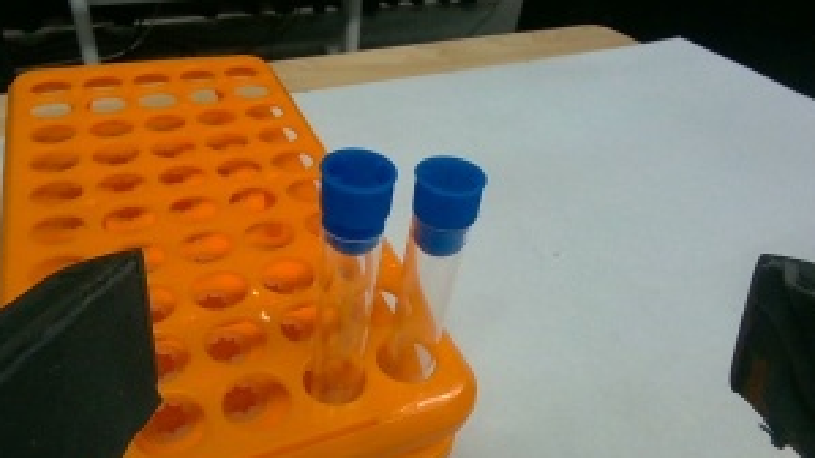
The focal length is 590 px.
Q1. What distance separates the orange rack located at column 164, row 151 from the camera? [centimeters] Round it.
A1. About 25 centimeters.

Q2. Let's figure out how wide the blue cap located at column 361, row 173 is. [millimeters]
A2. About 14 millimeters.

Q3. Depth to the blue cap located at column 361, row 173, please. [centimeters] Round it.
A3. About 13 centimeters.

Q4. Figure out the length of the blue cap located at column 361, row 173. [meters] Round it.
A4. About 0.02 meters.

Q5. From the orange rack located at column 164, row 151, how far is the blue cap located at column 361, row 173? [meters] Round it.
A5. About 0.15 meters.

